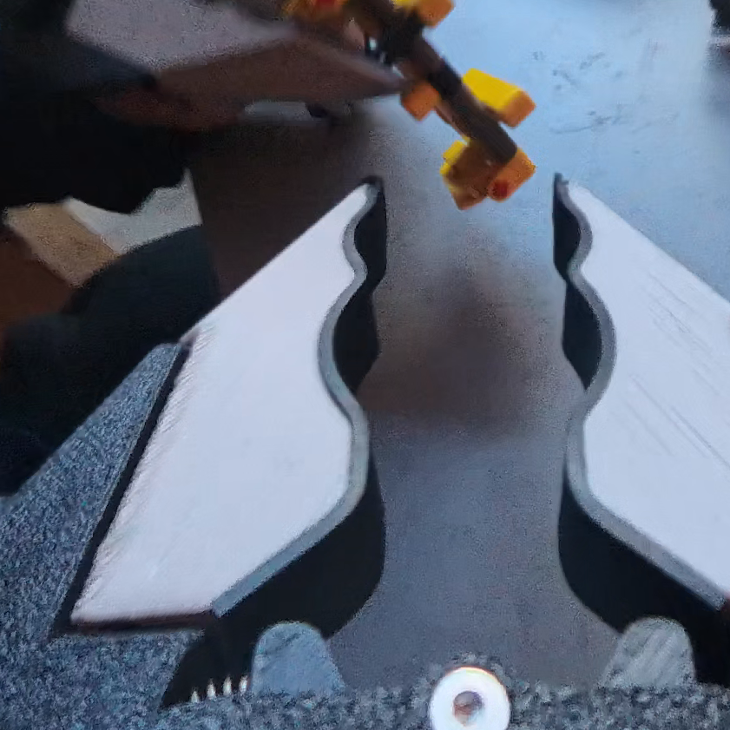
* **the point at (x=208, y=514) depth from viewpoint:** 3.0 inches
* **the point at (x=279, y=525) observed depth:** 2.9 inches
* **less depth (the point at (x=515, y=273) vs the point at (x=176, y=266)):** the point at (x=515, y=273)
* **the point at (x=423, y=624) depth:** 6.9 inches
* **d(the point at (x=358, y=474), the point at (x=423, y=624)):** 4.3 inches
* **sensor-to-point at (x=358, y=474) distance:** 3.1 inches
